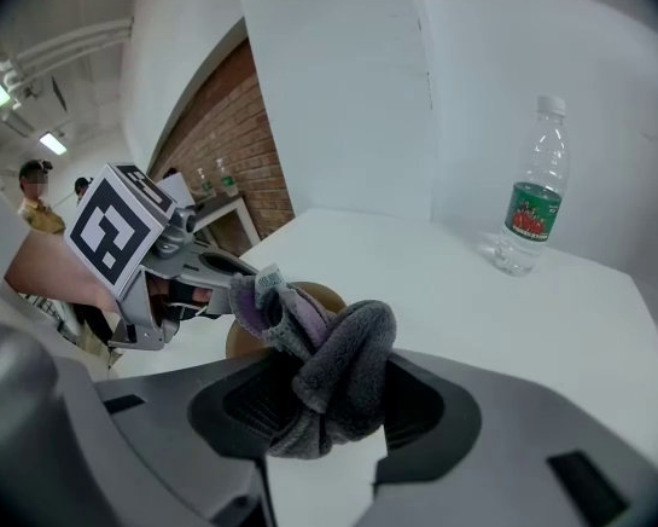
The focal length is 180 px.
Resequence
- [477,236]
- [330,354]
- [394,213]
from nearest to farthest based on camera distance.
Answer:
[330,354] < [477,236] < [394,213]

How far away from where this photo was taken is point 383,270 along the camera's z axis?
257mm

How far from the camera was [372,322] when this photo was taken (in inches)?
3.67

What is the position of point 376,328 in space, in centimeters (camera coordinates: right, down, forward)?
(2.5, 3.5, 9.3)

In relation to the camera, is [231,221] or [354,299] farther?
[231,221]

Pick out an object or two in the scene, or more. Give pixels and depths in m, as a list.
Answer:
- bunched grey cloth (345, 363): 0.083 m

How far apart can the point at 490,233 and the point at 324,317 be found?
0.343 metres

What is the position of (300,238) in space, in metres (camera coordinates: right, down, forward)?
(-0.061, -0.052, 0.378)

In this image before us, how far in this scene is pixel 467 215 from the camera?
0.281 meters

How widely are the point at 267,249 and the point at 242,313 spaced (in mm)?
292

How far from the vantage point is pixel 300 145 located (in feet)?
1.326

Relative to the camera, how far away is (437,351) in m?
0.155

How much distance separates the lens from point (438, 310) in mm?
188

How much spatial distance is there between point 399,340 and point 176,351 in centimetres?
30.1

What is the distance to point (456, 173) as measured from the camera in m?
0.253

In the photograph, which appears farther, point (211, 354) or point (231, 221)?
point (231, 221)

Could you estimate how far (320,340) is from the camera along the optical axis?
0.090m

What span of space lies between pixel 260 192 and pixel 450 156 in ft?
3.020
